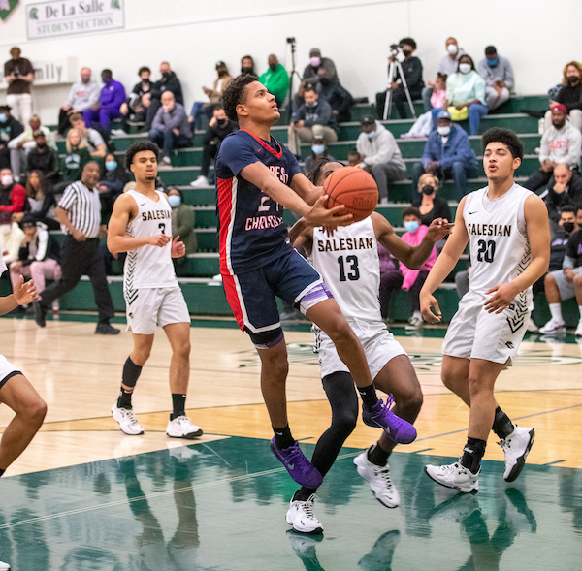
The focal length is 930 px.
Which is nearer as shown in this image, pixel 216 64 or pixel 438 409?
pixel 438 409

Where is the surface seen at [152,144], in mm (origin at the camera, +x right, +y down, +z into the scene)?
(-965, -982, 6480)

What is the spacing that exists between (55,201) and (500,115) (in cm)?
768

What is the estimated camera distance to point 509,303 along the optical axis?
14.8 feet

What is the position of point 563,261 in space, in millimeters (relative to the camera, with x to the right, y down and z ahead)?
(3304, -294, 11273)

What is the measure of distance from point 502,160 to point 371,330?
3.63ft

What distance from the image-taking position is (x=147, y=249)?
6598 mm

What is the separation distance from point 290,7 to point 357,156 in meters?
6.18

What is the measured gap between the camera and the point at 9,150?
18375mm

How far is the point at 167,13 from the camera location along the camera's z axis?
19.7 metres

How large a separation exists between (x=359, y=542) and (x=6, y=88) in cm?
1987

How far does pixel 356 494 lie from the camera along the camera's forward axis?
15.7 ft

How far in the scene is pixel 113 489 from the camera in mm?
4953

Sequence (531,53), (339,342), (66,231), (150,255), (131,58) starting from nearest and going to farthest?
(339,342) → (150,255) → (66,231) → (531,53) → (131,58)

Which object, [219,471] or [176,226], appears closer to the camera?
[219,471]

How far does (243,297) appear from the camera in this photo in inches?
163

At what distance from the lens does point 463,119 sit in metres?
15.0

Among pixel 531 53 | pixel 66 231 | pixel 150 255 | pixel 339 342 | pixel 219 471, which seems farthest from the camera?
pixel 531 53

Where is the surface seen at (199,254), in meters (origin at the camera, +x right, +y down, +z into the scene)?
(-1.46, -0.49, 14.78)

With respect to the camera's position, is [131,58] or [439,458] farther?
[131,58]

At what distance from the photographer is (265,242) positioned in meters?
4.12

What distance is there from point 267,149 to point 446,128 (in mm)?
10102

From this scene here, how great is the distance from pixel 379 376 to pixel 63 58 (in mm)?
18050
